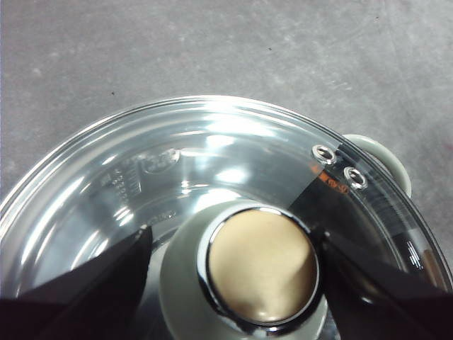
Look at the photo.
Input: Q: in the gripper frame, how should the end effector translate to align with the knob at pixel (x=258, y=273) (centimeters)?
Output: right by 0.9 centimetres / down by 0.0 centimetres
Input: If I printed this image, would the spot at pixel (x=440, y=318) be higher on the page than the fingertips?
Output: no
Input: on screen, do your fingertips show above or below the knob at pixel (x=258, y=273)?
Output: above
